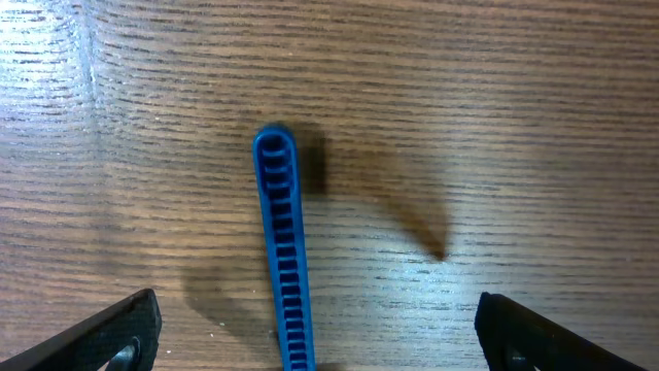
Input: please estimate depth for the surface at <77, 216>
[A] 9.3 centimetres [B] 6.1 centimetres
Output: [A]
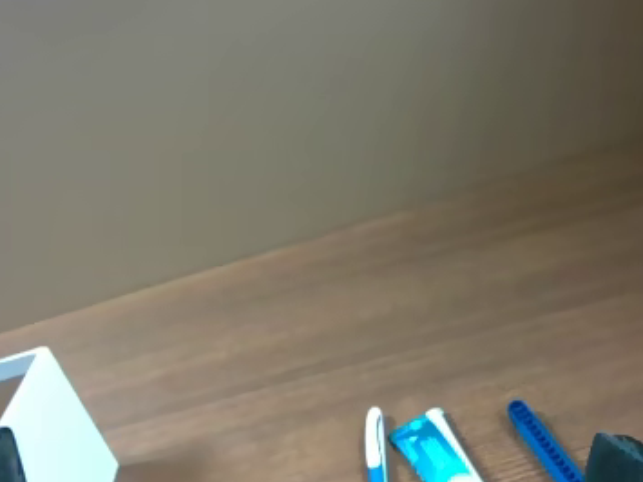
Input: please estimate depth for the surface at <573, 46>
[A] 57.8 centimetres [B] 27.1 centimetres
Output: [A]
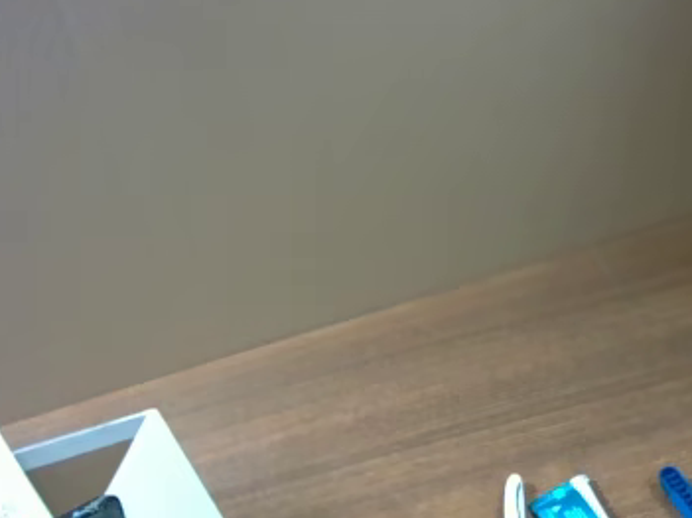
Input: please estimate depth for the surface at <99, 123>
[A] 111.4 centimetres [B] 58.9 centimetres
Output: [B]
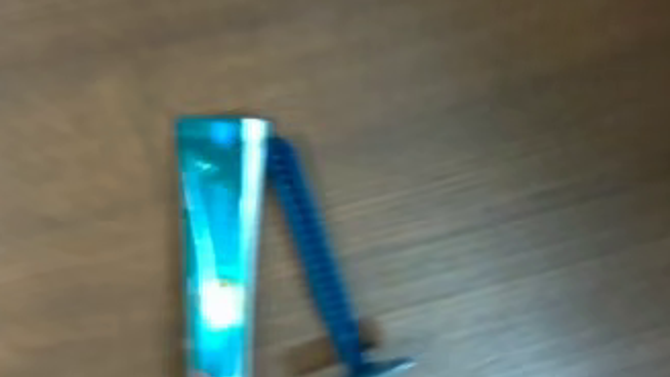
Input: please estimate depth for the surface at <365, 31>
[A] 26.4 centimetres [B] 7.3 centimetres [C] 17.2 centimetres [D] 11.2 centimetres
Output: [A]
